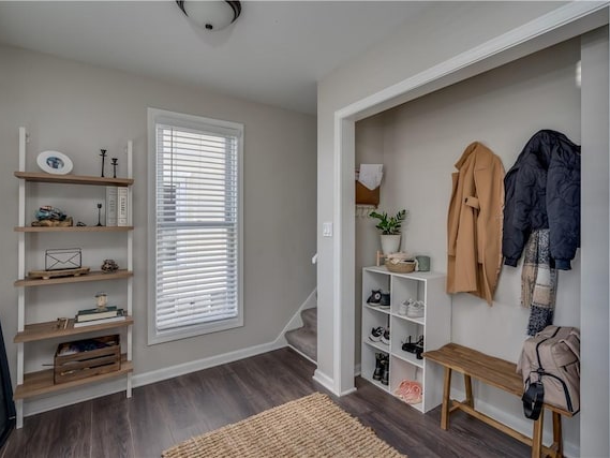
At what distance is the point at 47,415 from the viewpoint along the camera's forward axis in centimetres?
239

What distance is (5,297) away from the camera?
234cm

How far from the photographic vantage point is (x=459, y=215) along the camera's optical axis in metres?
2.32

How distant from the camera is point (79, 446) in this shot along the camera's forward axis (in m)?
2.04

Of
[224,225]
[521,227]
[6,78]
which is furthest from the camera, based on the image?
[224,225]

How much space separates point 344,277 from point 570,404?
1544 millimetres

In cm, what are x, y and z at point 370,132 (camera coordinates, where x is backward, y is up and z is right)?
(-295, 90, 61)

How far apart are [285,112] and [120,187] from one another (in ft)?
6.26

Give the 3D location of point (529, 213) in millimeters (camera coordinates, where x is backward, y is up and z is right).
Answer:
(-1936, 94, 1395)

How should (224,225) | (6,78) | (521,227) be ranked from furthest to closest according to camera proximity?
(224,225), (6,78), (521,227)

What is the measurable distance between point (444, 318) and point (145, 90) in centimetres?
316

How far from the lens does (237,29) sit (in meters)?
2.12

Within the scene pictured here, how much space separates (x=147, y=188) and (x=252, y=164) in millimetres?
1056

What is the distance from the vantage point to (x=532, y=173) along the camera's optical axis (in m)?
1.90

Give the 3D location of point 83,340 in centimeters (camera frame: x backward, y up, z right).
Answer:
(-256, -88, -174)

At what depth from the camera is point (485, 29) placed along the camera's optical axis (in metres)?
1.60

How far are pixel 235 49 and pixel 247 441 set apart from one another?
8.85 feet

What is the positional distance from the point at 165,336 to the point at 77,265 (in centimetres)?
94

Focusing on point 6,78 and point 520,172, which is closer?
point 520,172

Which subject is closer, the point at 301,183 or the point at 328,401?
the point at 328,401

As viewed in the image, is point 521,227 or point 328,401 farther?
point 328,401

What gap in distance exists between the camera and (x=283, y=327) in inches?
145

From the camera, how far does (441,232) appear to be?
2559mm
